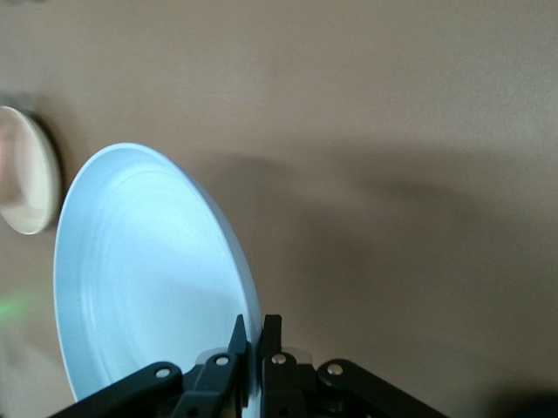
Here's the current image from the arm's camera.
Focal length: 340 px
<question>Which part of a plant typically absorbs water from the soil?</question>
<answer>The roots typically absorb water from the soil.</answer>
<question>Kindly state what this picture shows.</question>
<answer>The picture shows a black gripper holding a tilted light blue plate over a beige-brown surface, with a cream-coloured dish nearby.</answer>
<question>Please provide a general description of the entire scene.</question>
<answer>A black gripper holds a light blue plate by its rim, tilted above a plain beige-brown surface. A cream-coloured dish is partly visible at the left edge, and a faint green glow appears below it. Soft, dark shadows fall across the right side of the surface.</answer>
<question>Find the distance between the surface at (190, 25) and the camera. In centimetres, please.</question>
<answer>Approx. 33.9 cm.</answer>
<question>Please determine whether the surface at (166, 35) is closer to the camera than the tilted blue plate near (149, 279). Write 1 for yes and 0 for no.</question>
<answer>0</answer>
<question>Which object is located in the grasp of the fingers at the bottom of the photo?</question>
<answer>The light blue plate</answer>
